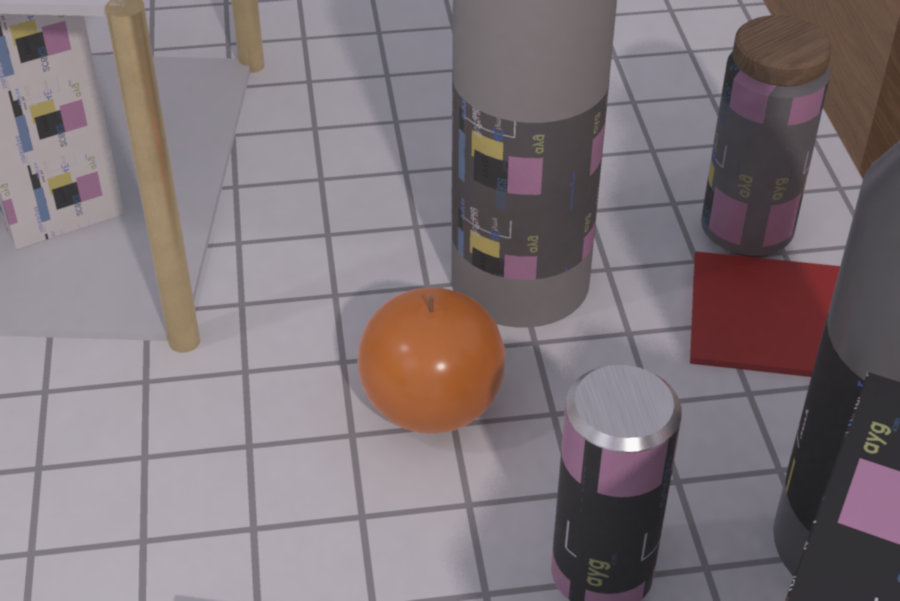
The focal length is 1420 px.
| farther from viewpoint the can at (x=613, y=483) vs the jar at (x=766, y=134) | the jar |
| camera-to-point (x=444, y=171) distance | 0.983 m |
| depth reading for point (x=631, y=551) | 0.685 m |
